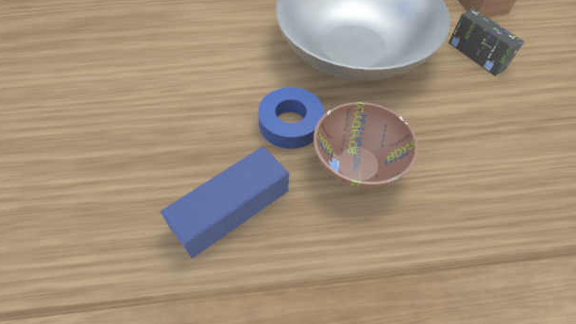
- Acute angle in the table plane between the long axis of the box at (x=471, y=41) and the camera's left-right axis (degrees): 54
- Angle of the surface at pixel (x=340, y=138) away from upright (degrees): 43
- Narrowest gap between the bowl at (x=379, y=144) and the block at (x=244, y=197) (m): 0.029
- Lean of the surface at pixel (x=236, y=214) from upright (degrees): 1
